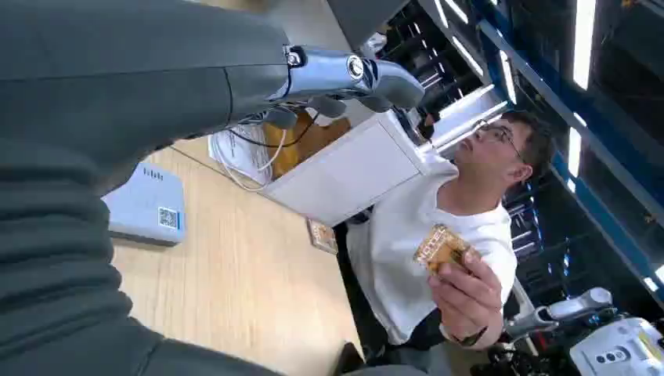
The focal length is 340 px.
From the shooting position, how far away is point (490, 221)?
76.2 cm

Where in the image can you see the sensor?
[149,205]
